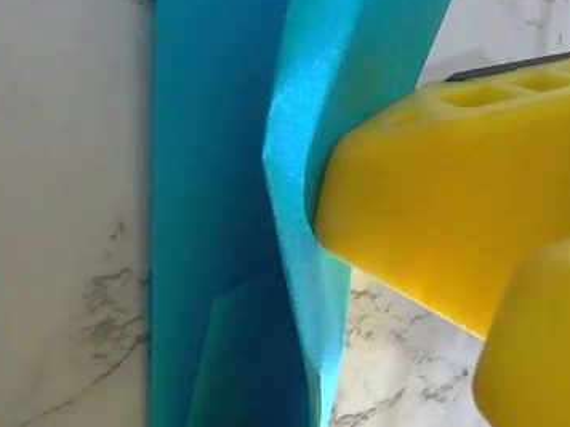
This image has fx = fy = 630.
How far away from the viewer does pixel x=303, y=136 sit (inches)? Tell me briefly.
Pixel x=303, y=136 has a depth from the camera of 3.2 in.

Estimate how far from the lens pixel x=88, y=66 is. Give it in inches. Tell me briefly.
The scene depth at pixel x=88, y=66 is 2.6 in.

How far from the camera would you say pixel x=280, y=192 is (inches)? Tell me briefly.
Pixel x=280, y=192 has a depth from the camera of 3.2 in.

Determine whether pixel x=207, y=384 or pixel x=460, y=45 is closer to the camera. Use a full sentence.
Of pixel x=460, y=45 and pixel x=207, y=384, the one nearer the lens is pixel x=207, y=384.

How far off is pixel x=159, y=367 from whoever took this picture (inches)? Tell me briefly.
Looking through the camera, pixel x=159, y=367 is about 3.0 in away.

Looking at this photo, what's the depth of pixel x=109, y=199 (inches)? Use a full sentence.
From the viewpoint of this photo, pixel x=109, y=199 is 2.7 in away.

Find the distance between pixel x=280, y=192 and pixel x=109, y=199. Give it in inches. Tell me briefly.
The distance from pixel x=280, y=192 to pixel x=109, y=199 is 0.9 in.

